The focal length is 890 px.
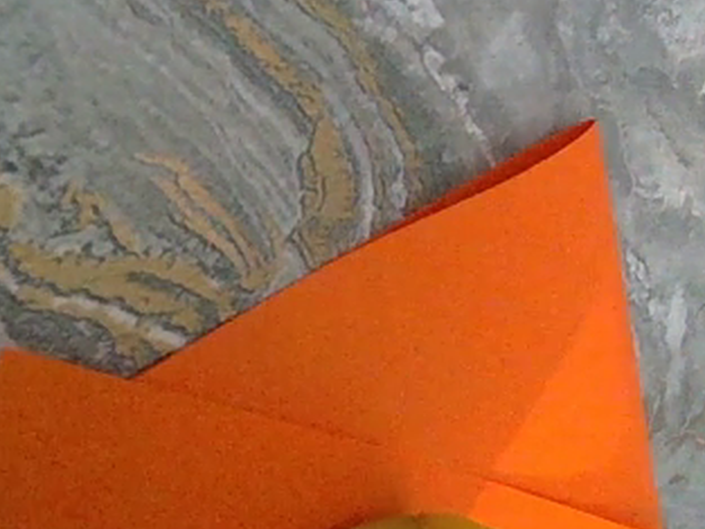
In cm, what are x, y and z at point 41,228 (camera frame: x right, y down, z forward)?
(-2.3, -0.3, 6.7)

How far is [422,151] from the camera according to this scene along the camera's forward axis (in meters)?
0.090

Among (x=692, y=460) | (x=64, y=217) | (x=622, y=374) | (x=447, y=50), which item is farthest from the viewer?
(x=692, y=460)

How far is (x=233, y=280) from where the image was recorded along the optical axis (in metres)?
0.078

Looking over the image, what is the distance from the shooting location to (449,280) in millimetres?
93

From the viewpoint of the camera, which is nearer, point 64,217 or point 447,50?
point 64,217

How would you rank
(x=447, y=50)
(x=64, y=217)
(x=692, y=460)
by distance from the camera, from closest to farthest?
(x=64, y=217) → (x=447, y=50) → (x=692, y=460)

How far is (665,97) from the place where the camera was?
4.61 inches

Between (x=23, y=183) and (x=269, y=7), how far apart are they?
2.6 centimetres

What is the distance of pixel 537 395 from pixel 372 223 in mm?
32

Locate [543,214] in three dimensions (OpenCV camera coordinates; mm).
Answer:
(22, -6, 101)

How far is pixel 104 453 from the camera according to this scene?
0.071 meters

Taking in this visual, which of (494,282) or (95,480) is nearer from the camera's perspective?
(95,480)

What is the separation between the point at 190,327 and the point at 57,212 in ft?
0.050

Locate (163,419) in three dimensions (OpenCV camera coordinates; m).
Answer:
(-0.015, 0.013, 0.074)

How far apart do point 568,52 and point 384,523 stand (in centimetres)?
5.7

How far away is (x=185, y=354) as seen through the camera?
0.076 metres

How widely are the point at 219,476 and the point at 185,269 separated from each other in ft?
0.060

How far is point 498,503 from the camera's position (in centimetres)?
10.1

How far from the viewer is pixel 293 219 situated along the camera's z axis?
8.1 centimetres

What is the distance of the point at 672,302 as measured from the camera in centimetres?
12.5

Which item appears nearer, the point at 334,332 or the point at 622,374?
the point at 334,332
